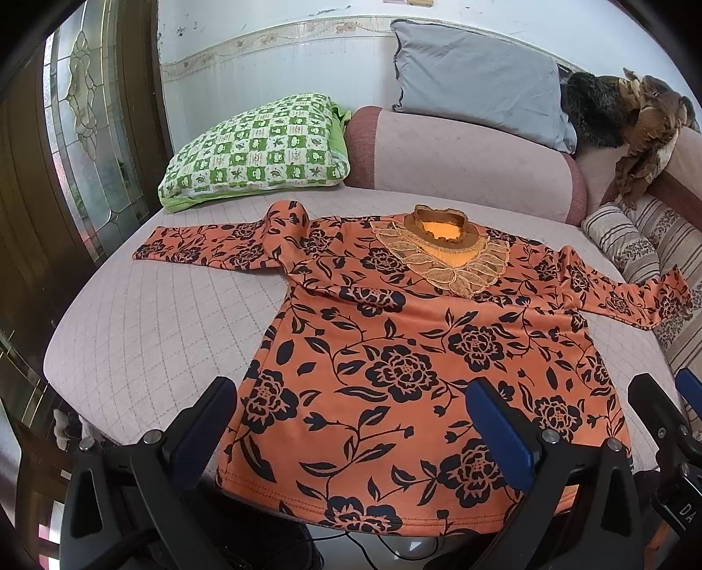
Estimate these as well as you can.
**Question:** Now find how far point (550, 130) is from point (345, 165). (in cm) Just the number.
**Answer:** 73.2

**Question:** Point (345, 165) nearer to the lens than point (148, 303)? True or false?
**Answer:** False.

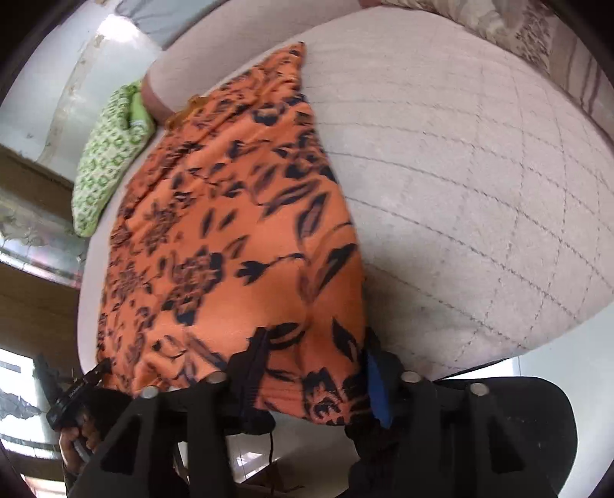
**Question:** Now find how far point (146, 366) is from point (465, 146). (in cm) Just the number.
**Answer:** 33.0

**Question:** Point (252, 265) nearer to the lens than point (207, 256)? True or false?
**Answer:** True.

